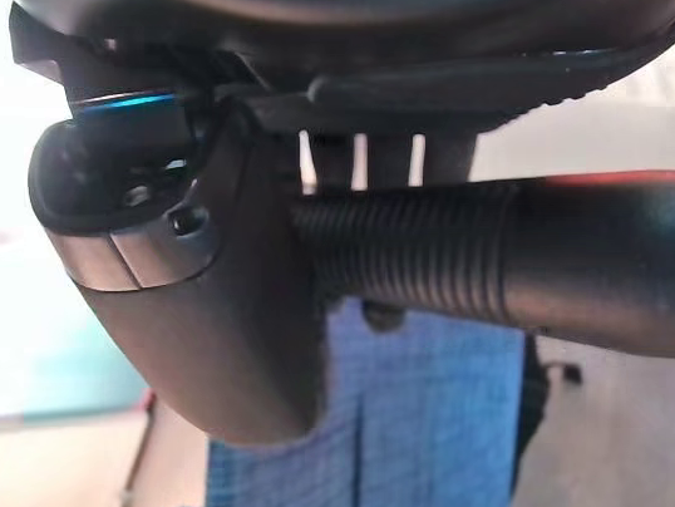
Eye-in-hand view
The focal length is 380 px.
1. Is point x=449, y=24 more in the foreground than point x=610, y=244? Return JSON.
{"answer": true}
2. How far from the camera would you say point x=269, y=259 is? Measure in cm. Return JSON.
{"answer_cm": 7}
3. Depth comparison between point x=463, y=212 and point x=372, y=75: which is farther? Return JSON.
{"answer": "point x=463, y=212"}
